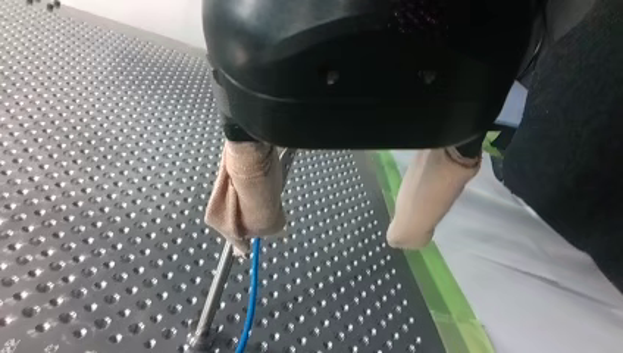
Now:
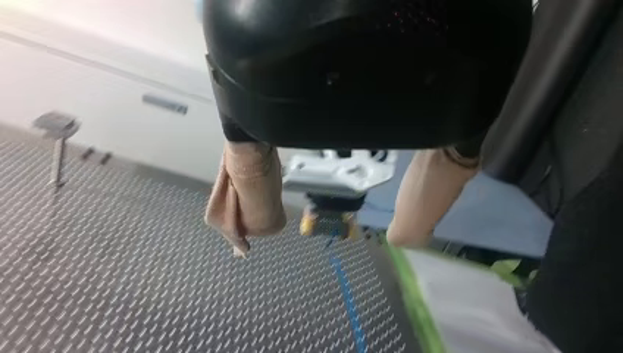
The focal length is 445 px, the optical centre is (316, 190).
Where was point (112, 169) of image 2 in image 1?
[58, 15]
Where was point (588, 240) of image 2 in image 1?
[566, 87]
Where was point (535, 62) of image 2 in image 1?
out of view
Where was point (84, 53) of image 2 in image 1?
out of view
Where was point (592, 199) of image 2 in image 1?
[573, 44]
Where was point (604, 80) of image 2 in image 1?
out of view
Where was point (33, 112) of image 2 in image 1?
out of view
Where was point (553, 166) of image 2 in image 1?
[542, 45]
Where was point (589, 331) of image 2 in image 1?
[564, 183]
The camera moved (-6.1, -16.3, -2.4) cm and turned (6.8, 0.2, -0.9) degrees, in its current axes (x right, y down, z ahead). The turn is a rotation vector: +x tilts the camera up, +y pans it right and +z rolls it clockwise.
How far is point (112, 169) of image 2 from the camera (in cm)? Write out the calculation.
Match in image 1: (58, 15)
Lens distortion: small
Without the rotation = (58, 15) rotated by (-6.8, -0.2, 0.9) degrees = (68, 69)
Disparity in y = 69 - 169 = -100 px
Pixels from centre = 69 - 190 = -121 px
Depth = (focal length · move down - pixels from centre · move ahead) / disparity = (445 · (-16.3) - (-121) · (-2.4)) / (-100) = (-7253.5 - 290.4) / (-100) = -7543.9 / (-100) = 75.4 cm
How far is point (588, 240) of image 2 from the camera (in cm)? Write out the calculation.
Match in image 1: (566, 87)
Lens distortion: small
Without the rotation = (566, 87) rotated by (-6.8, -0.2, 0.9) degrees = (560, 145)
Disparity in y = 145 - 240 = -95 px
Pixels from centre = 145 - 190 = -45 px
Depth = (focal length · move down - pixels from centre · move ahead) / disparity = (445 · (-16.3) - (-45) · (-2.4)) / (-95) = (-7253.5 - 108) / (-95) = -7361.5 / (-95) = 77.5 cm
